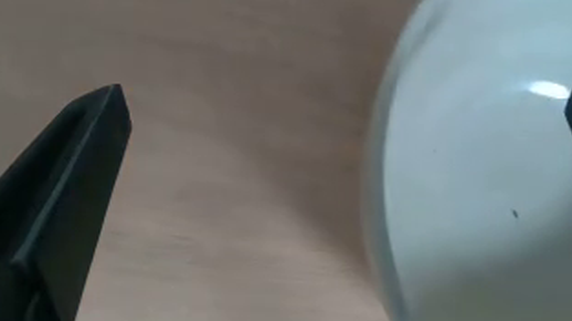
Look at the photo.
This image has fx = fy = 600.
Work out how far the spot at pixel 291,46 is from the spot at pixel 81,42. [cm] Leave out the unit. 6.2
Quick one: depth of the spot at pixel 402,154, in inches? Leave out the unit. 7.0
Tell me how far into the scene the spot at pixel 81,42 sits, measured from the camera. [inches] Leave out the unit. 6.7
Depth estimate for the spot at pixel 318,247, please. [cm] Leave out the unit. 17.4
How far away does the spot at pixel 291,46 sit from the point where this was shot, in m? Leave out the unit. 0.182
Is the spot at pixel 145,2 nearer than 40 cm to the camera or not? Yes
